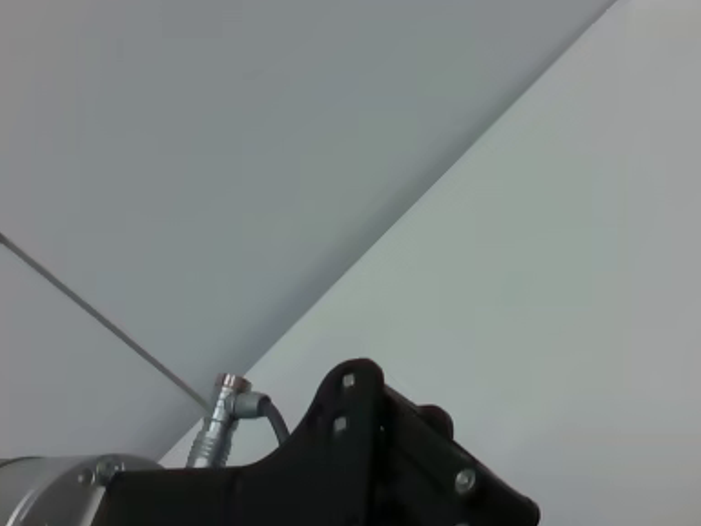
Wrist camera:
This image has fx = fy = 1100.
Of the spot at column 499, row 321 and the spot at column 142, row 448, the one in front from the camera's view is the spot at column 499, row 321.
Relative to the camera, the spot at column 558, row 517 sits at a depth of forty-seven centimetres.
In this image, the depth of the spot at column 403, row 252 is roughly sixty-eight centimetres.
Going straight from the spot at column 499, row 321 to the spot at column 173, row 277 covers twenty-two centimetres.
